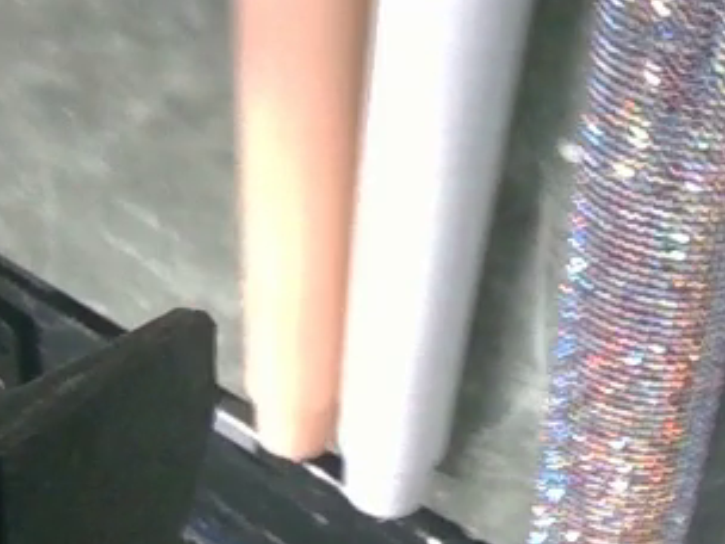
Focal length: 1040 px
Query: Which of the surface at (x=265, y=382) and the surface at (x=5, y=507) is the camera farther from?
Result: the surface at (x=265, y=382)
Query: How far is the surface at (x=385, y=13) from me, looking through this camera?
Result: roughly 9.0 in
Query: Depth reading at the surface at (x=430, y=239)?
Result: roughly 10.0 in
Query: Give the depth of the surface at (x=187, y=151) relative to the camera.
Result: roughly 14.0 in
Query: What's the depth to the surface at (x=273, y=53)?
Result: roughly 10.2 in
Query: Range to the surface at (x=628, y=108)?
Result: roughly 7.5 in
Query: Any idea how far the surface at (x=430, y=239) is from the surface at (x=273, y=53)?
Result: roughly 2.4 in
